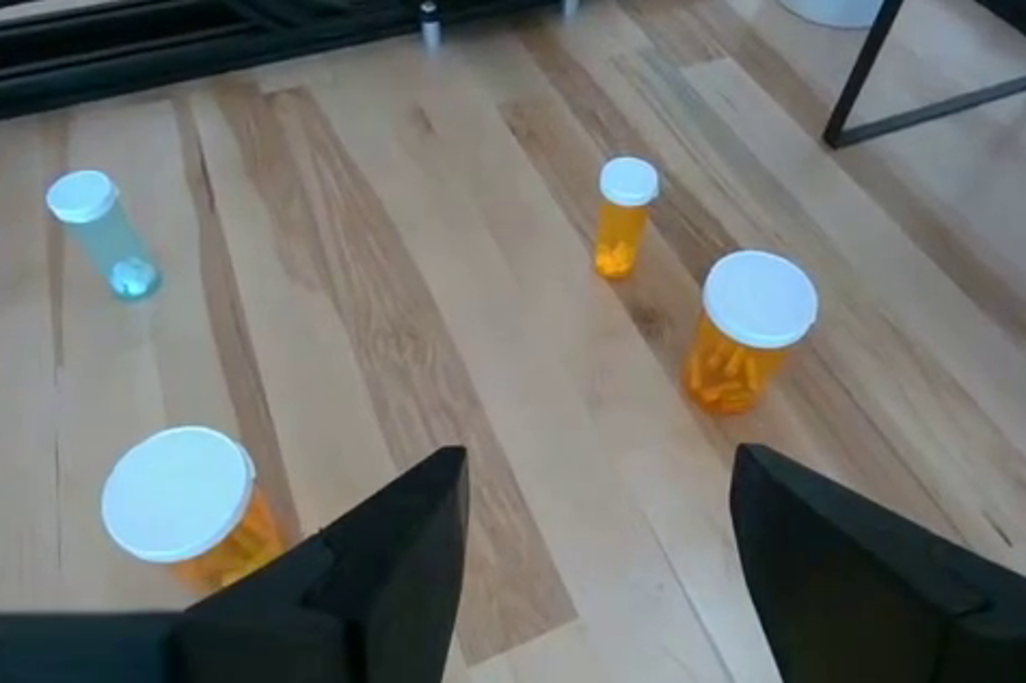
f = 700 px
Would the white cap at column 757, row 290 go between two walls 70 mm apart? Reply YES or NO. YES
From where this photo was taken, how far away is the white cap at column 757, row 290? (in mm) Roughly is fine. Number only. 282
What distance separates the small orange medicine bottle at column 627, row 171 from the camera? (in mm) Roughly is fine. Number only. 326
